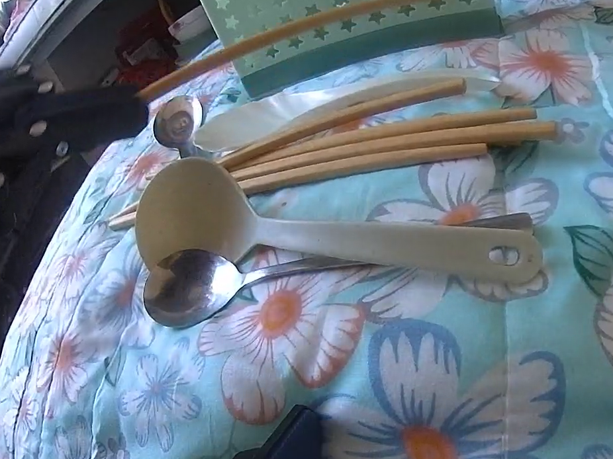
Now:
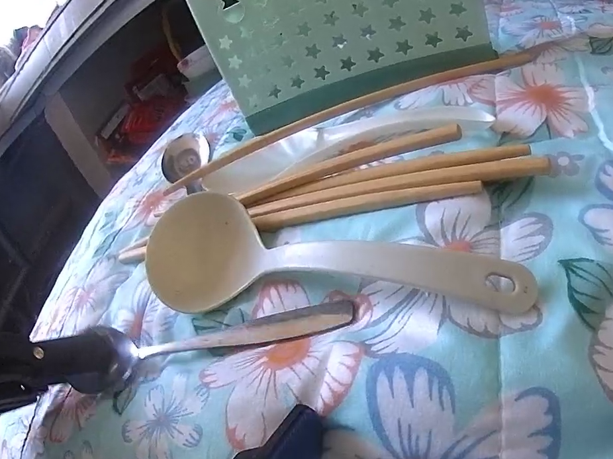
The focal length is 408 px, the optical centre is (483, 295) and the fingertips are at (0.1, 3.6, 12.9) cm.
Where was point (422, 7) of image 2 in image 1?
out of view
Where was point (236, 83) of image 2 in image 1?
[232, 43]
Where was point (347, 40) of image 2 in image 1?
[348, 0]
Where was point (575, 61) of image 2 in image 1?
[580, 29]
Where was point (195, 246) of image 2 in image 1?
[186, 212]
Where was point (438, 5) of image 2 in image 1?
out of view
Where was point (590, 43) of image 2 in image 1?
[595, 12]
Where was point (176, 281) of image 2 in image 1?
[167, 247]
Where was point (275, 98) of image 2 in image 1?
[272, 58]
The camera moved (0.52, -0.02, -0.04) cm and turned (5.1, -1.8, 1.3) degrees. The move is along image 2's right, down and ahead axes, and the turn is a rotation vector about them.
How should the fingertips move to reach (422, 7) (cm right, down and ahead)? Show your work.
Same point in image 1: out of view, so can't triangulate
Depth by eye: about 19.1 cm
Right of the camera: about -3.5 cm
Down from the camera: about -16.6 cm
From the fingertips = (right, down, depth) - fingertips = (-3.5, -16.6, 19.1) - (0.1, 3.6, 12.9) = (-3.6, -20.2, 6.2) cm
Between the fingers? no
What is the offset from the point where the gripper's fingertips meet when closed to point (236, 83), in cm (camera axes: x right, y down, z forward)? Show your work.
Same point in image 1: (232, 43)
Lens distortion: too large to triangulate
Depth by eye: about 21.0 cm
Right of the camera: about -16.6 cm
Down from the camera: about -14.3 cm
From the fingertips = (right, down, depth) - fingertips = (-16.6, -14.3, 21.0) - (0.1, 3.6, 12.9) = (-16.7, -17.9, 8.1) cm
Between the fingers? no
